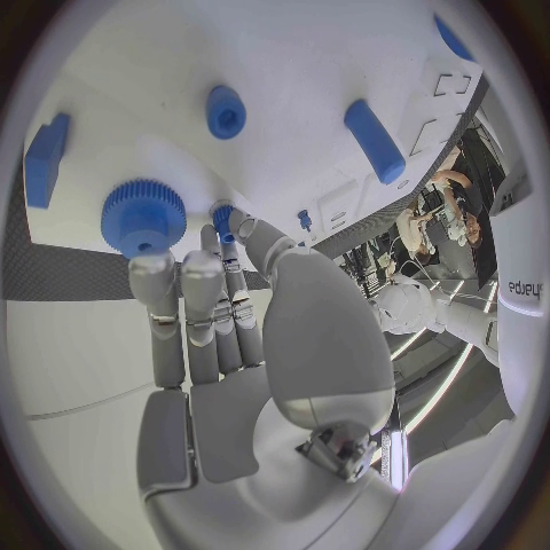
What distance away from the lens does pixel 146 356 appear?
0.69 m

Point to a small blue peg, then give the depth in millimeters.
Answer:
(222, 217), 114 millimeters

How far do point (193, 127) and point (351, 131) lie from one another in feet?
0.27

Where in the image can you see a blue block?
(46, 158)

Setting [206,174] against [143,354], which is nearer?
[206,174]

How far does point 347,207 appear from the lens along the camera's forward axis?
0.20 m

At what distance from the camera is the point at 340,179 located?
0.14 m

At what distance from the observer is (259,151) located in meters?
0.08

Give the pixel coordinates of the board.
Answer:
(287, 69)

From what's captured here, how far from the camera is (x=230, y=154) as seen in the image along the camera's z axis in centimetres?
7.1

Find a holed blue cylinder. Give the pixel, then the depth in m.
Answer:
(226, 111), 0.037 m

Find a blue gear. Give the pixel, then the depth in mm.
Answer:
[141, 213], 69 mm

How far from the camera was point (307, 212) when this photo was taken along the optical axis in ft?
0.60

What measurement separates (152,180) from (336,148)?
11.7 cm

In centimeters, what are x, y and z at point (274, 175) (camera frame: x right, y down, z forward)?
(0.3, -5.5, 9.9)

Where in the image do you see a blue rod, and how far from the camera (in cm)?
(375, 140), 5.4 cm

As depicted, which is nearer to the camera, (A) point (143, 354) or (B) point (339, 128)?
(B) point (339, 128)

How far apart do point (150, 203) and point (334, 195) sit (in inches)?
6.87

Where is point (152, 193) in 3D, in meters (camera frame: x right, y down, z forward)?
(-0.066, -0.037, 0.069)

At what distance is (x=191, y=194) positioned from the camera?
3.65 inches

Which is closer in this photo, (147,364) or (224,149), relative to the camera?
(224,149)

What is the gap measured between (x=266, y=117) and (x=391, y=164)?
61 millimetres

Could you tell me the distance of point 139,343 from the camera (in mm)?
671
